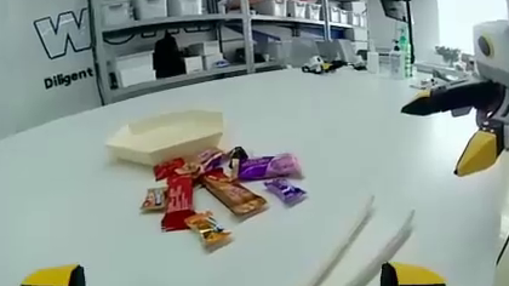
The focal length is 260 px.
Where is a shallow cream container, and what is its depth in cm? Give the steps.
Location: (165, 135)
Opposite edges: (108, 149), (223, 127)
Span in pixels = sqrt((223 - 108)^2 + (149 - 127)^2) = 117 px
Physical span ≈ 19.3 cm
Depth = focal length * physical span / span in pixels = 260 * 19.3 / 117 = 42.9 cm
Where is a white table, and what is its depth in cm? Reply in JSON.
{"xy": [80, 228], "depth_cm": 23.2}
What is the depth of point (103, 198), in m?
0.29
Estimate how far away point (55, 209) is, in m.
0.27
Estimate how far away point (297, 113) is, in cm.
53.7
